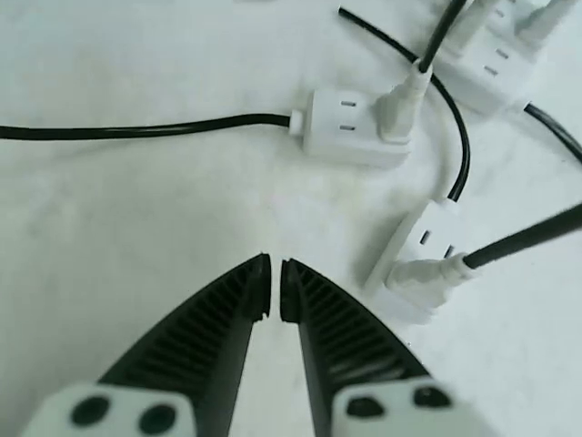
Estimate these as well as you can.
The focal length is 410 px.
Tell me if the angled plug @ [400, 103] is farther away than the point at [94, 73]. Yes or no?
no
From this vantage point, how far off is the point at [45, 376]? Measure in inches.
~6.5 in
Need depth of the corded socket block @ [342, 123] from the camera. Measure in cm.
~19.2 cm
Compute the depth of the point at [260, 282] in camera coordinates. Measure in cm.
~12.3 cm
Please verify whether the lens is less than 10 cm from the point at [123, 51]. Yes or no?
no
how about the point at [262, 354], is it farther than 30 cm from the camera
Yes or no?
no
